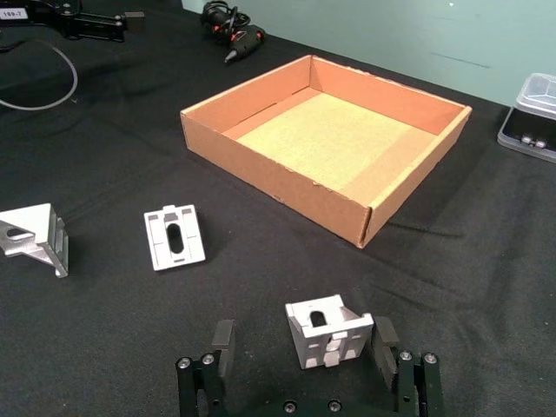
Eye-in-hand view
**Question:** Compute the depth of the spot at (109, 202) in camera coordinates. Measure in meters.
**Answer:** 0.282m

**Question:** I'd like to know which is nearer the camera: the spot at (59, 222) or the spot at (288, 118).
**Answer:** The spot at (59, 222)

**Question:** In this image, which is closer: the spot at (329, 261) or the spot at (246, 174)?
**Answer:** The spot at (329, 261)

**Question:** How far would I have to move to get from the spot at (254, 349) to the spot at (109, 202) in a straight line (meters)?
**Answer:** 0.175m

**Question:** what is distance of the spot at (37, 102) to the camera
Measure in meters.
**Answer:** 0.397m

